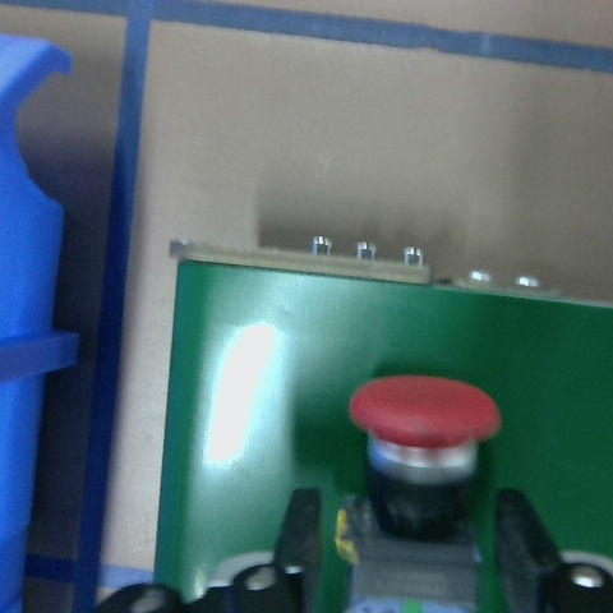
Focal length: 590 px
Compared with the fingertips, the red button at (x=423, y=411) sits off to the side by 0.002m to the right.
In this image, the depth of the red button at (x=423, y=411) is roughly 0.160m.
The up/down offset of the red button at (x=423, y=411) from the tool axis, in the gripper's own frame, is 0.030m up.
